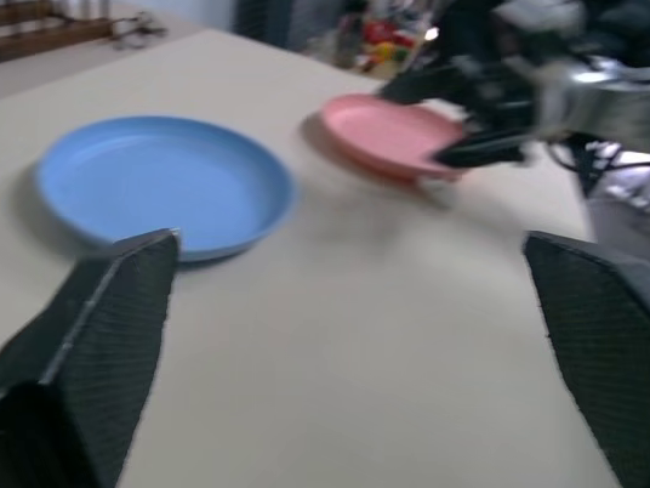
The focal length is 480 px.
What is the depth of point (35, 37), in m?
0.571
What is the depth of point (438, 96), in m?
0.389
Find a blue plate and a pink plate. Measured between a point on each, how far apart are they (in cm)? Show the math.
Blue plate: at (163, 179), depth ≈ 38.7 cm
Pink plate: at (386, 137), depth ≈ 55.7 cm
Gap across the image ≈ 21.5 cm
Depth gap = 55.7 - 38.7 = 17.0 cm
Total distance = √(gap across the image² + depth gap²) = √(21.5² + 17.0²) = 27.4 cm
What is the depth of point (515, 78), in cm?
37.6
